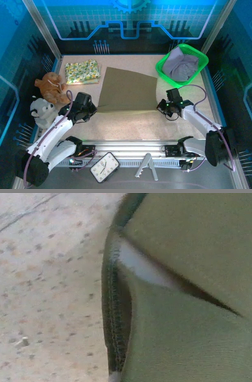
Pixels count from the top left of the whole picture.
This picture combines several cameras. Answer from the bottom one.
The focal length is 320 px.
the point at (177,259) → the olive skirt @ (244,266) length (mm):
55
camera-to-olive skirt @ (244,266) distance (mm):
225
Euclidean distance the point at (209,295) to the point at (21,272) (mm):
125
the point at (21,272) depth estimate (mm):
165
